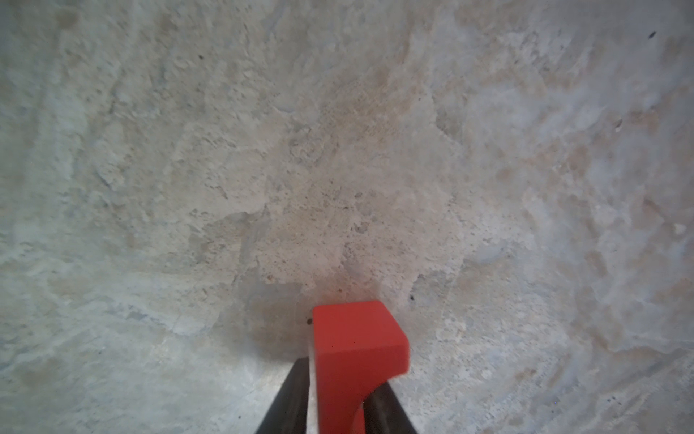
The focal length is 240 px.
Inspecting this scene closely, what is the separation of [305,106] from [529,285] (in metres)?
0.13

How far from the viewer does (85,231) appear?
3.29 inches

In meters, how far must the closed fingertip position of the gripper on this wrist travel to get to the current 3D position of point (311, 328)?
0.02

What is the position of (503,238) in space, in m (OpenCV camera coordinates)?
(0.077, 0.003, 0.110)

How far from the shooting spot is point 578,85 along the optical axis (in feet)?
0.34

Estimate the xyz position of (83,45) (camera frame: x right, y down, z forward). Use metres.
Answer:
(-0.079, -0.055, 0.076)

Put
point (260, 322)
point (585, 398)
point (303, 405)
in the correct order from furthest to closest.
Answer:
1. point (585, 398)
2. point (260, 322)
3. point (303, 405)

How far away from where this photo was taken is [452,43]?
0.09 meters

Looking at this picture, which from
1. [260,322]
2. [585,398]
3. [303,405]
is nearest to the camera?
[303,405]

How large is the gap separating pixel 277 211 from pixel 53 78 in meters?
0.08

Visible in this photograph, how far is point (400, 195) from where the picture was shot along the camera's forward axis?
0.10 m

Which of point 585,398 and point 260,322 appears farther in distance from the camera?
point 585,398

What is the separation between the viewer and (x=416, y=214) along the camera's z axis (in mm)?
102

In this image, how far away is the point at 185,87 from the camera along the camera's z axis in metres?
0.08

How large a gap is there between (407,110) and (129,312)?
0.13 metres

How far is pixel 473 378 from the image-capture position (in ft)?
0.39

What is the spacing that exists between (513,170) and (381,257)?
6.8 centimetres

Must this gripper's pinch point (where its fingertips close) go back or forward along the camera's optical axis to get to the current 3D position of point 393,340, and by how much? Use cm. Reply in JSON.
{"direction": "back", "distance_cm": 2.0}

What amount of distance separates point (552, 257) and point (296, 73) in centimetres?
13.7

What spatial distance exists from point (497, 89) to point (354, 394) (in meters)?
0.12

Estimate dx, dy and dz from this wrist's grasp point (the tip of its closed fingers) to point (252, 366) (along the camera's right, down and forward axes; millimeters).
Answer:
(-33, 1, 6)

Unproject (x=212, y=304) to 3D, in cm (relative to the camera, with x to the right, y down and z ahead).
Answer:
(-4.7, 2.6, 9.4)

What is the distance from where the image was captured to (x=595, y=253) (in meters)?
0.12

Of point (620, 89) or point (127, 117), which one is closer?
point (127, 117)

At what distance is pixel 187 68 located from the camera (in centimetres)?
8.1

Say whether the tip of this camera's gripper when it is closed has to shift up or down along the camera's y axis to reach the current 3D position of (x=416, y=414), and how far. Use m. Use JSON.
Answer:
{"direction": "down", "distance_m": 0.031}
